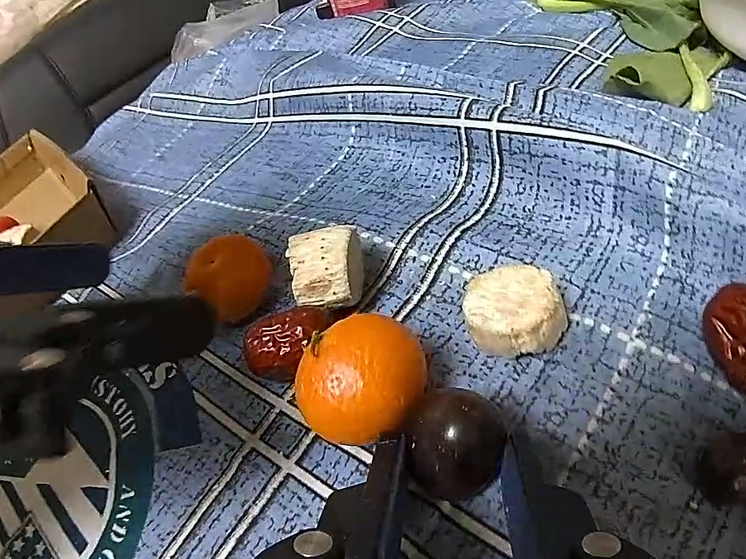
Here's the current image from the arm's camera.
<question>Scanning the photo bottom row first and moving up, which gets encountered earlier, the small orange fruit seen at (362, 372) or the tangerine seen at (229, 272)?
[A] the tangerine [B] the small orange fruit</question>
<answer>[B]</answer>
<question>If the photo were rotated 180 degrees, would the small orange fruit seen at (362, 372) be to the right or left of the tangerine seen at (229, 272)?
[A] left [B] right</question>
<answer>[A]</answer>
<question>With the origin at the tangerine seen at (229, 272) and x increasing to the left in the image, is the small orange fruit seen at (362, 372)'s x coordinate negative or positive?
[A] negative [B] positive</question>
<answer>[A]</answer>
